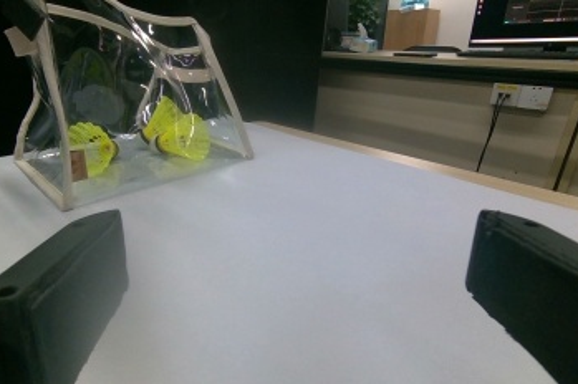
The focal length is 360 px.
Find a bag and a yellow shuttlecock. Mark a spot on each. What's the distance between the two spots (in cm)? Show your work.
Bag: at (133, 124), depth ≈ 46.1 cm
Yellow shuttlecock: at (93, 148), depth ≈ 42.8 cm
Offset in the image plane ≈ 5.0 cm
Depth offset = 46.1 - 42.8 = 3.3 cm
Straight-line distance = √(offset in the image plane² + depth offset²) = √(5.0² + 3.3²) = 6.0 cm
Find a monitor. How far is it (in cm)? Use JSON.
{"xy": [553, 25], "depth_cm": 121.8}
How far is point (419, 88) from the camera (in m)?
1.297
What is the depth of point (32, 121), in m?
0.453
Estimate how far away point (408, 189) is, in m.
0.400
